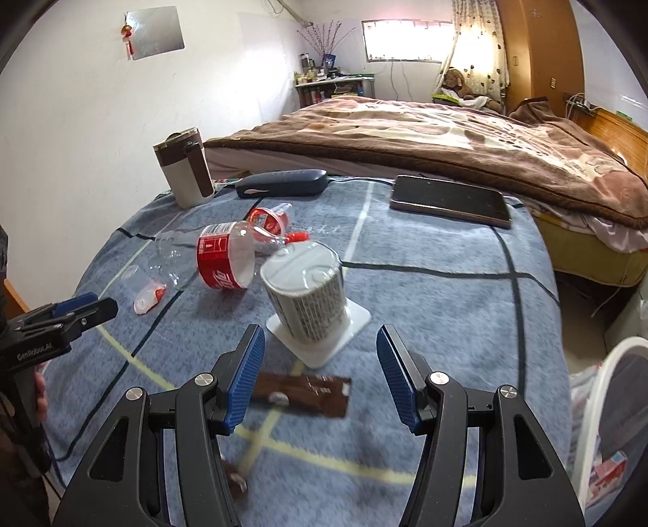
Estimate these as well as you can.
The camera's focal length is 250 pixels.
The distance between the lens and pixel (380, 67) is 1942 millimetres.
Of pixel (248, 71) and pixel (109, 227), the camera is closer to pixel (109, 227).
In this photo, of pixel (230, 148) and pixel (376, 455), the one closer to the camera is pixel (376, 455).
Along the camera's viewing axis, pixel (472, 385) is 125 millimetres out.
